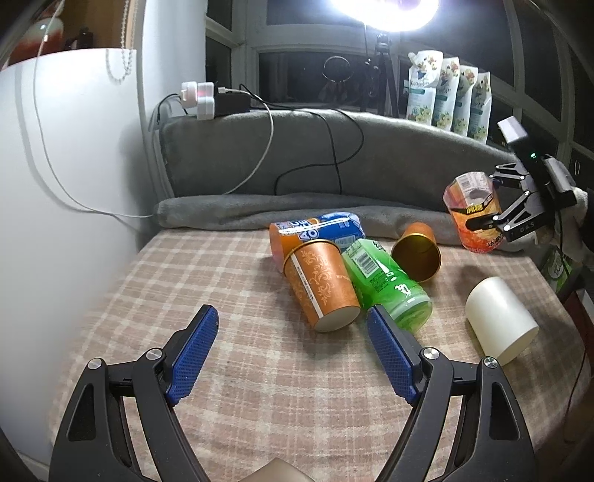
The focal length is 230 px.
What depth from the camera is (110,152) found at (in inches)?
11.21

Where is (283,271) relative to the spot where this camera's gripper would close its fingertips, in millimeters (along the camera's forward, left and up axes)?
(139, 11, 5)

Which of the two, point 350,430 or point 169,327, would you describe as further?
point 169,327

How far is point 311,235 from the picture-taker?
286mm

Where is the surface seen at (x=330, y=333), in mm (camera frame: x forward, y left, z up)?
(231, -41, -94)

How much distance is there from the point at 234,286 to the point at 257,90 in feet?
3.426

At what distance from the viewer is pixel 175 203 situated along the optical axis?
38.0 cm

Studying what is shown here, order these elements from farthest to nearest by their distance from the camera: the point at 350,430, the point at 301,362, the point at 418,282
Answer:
1. the point at 418,282
2. the point at 301,362
3. the point at 350,430

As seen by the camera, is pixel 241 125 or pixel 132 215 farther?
pixel 132 215

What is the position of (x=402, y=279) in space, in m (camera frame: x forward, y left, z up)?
(0.213, -0.111, -0.033)

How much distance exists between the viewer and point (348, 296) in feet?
0.692

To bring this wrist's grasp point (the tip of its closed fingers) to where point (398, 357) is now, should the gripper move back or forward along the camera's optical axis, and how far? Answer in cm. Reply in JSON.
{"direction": "back", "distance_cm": 5.5}

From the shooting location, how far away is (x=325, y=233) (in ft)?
0.955

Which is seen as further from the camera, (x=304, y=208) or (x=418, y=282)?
(x=304, y=208)

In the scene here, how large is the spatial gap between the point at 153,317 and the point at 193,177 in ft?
0.930

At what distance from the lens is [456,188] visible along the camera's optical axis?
0.227 metres

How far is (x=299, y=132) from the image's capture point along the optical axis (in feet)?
1.122

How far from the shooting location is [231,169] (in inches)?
15.47

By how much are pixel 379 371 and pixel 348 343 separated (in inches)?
1.82

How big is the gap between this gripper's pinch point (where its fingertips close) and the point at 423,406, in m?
0.093

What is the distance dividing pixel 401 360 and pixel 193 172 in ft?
1.465

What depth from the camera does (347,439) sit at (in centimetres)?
13.6

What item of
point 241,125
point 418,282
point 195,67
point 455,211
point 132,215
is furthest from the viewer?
point 195,67

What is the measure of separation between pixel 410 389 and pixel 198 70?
772 millimetres

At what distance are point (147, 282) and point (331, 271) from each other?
259 mm

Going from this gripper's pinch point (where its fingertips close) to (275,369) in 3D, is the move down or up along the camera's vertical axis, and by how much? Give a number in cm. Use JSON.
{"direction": "down", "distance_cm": 8.3}

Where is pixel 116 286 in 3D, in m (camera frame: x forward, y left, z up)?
(0.272, 0.271, -0.061)
